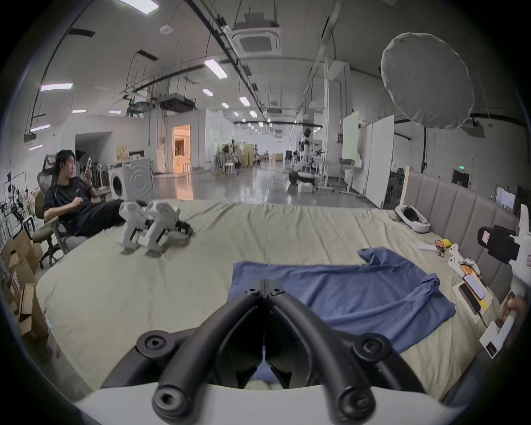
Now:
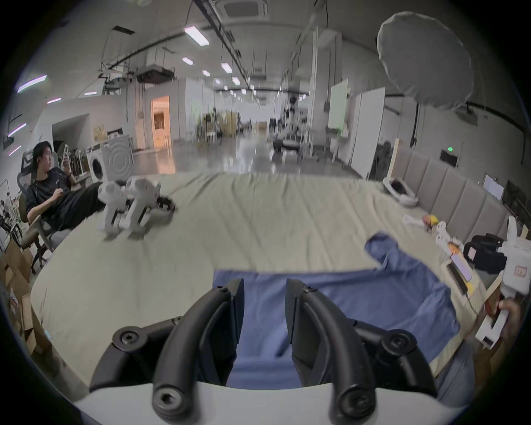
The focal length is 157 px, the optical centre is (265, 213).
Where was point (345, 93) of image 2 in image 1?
[356, 123]
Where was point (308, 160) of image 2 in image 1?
[323, 191]
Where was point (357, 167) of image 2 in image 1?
[371, 197]
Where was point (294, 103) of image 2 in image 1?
[309, 136]
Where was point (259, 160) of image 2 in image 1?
[275, 191]
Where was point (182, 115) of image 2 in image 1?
[202, 144]
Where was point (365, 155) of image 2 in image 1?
[379, 184]
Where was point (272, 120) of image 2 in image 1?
[288, 152]
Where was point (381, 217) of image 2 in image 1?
[393, 244]
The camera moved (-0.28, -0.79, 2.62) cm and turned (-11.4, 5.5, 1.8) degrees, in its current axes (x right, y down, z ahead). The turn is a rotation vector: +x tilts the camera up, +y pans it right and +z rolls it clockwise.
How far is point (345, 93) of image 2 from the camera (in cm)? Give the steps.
In image 1: (356, 123)
Lens distortion: too large to triangulate
Estimated depth ≈ 268.7 cm
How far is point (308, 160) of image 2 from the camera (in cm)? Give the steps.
In image 1: (323, 191)
Lens distortion: small
Without the rotation = (323, 191) rotated by (11.4, -5.5, -1.8) degrees = (308, 157)
Disparity in y = 157 − 160 = -3 px, too small to triangulate
Estimated depth ≈ 357.7 cm
